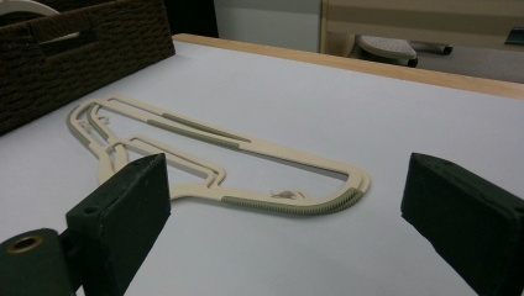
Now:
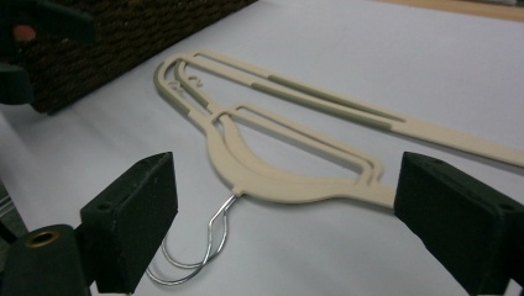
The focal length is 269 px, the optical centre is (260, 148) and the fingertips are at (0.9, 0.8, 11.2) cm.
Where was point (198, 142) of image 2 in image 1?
[92, 166]
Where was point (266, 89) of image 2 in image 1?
[158, 124]
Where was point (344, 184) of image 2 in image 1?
[191, 187]
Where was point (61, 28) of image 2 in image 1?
out of view
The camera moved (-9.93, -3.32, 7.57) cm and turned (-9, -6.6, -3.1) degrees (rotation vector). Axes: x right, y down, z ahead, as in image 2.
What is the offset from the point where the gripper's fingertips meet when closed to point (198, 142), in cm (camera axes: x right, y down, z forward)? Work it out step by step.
Same point in image 1: (92, 166)
Lens distortion: small
Without the rotation = (92, 166) rotated by (9, 6.6, 3.1) degrees = (132, 116)
Disparity in x = 132 - 198 = -66 px
Pixels from centre = 132 - 260 = -128 px
Depth = (focal length * move right - pixels from centre * move ahead) / disparity = (269 * (-9.93) - (-128) * 7.57) / (-66) = (-2671.17 - (-968.96)) / (-66) = -1702.21 / (-66) = 25.8 cm
Right of the camera = (x - centre x) * depth / focal length = (198 - 260) * 25.8 / 269 = -5.9 cm
Down from the camera = (y - centre y) * depth / focal length = (142 - 148) * 25.8 / 269 = -0.6 cm
From the fingertips = (right, down, depth) - fingertips = (-5.9, -0.6, 25.8) - (0.9, 0.8, 11.2) = (-6.8, -1.4, 14.6) cm
Would the fingertips close on that exact spot? no
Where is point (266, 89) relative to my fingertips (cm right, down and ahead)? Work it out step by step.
Same point in image 1: (158, 124)
Lens distortion: small
Without the rotation = (158, 124) rotated by (9, 6.6, 3.1) degrees = (192, 77)
Disparity in x = 192 - 266 = -74 px
Pixels from centre = 192 - 260 = -68 px
Depth = (focal length * move right - pixels from centre * move ahead) / disparity = (269 * (-9.93) - (-68) * 7.57) / (-74) = (-2671.17 - (-514.76)) / (-74) = -2156.41 / (-74) = 29.1 cm
Right of the camera = (x - centre x) * depth / focal length = (266 - 260) * 29.1 / 269 = 0.6 cm
Down from the camera = (y - centre y) * depth / focal length = (89 - 148) * 29.1 / 269 = -6.4 cm
From the fingertips = (right, down, depth) - fingertips = (0.6, -6.4, 29.1) - (0.9, 0.8, 11.2) = (-0.3, -7.2, 17.9) cm
Would the fingertips close on that exact spot? no
